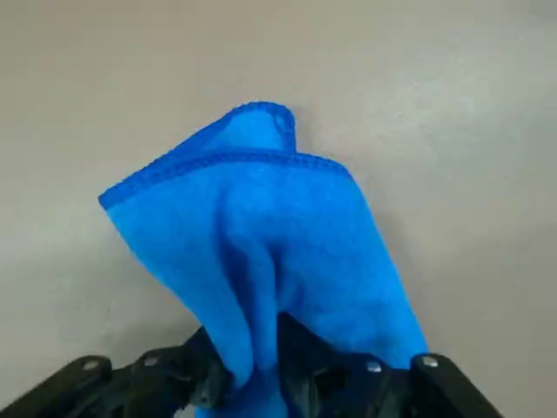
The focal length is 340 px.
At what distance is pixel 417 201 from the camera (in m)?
0.159

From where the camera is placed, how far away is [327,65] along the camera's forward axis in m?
0.159

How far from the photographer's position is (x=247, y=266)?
0.133m

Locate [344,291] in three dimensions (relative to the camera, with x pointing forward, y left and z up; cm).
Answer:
(14.3, -2.7, -3.3)

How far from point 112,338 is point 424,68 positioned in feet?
0.664

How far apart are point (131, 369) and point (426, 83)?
0.165 metres

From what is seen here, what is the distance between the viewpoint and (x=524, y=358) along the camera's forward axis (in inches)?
6.28

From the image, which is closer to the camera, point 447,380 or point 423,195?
point 447,380

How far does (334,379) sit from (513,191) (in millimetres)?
124

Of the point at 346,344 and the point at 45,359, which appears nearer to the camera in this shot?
the point at 346,344

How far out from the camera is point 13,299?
0.568 feet

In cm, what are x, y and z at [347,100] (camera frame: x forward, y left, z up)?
(15.9, -3.1, 5.3)

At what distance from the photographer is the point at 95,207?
168mm

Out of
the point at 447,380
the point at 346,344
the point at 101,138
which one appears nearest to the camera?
the point at 447,380

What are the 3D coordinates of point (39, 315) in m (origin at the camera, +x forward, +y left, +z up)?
(0.173, 0.125, -0.053)

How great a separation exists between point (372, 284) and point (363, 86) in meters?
0.091

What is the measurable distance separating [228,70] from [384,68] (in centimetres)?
7.4

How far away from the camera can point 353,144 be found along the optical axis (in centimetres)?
16.0

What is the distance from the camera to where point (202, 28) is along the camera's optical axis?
16.1 centimetres

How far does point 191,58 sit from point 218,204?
7.9 centimetres

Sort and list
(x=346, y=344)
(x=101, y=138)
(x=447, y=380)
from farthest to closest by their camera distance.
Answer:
(x=101, y=138)
(x=346, y=344)
(x=447, y=380)

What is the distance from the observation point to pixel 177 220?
0.132 meters
